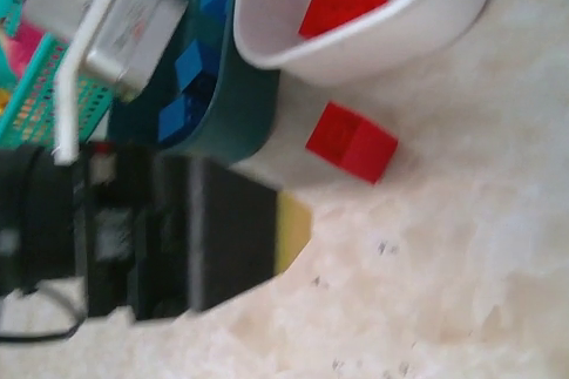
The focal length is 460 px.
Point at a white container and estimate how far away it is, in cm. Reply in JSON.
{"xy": [398, 27], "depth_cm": 24.5}
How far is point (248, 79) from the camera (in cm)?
33.1
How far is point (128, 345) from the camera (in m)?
0.446
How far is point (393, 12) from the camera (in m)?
0.226
